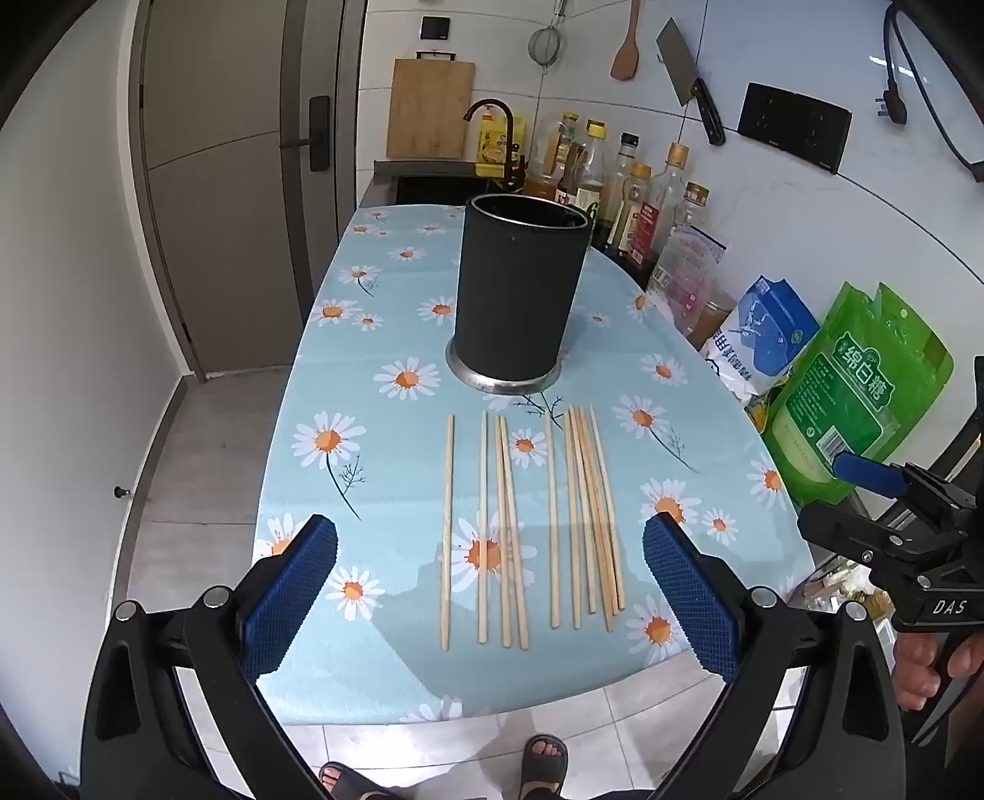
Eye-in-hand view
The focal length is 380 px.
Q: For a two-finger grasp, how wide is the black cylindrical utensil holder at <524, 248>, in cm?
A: Roughly 10.0 cm
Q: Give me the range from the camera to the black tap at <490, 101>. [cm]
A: Roughly 82.8 cm
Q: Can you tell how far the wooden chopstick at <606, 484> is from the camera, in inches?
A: Roughly 11.7 in
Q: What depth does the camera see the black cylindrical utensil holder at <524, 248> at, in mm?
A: Roughly 264 mm
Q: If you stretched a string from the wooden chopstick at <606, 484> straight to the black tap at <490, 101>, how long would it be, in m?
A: Roughly 1.099 m
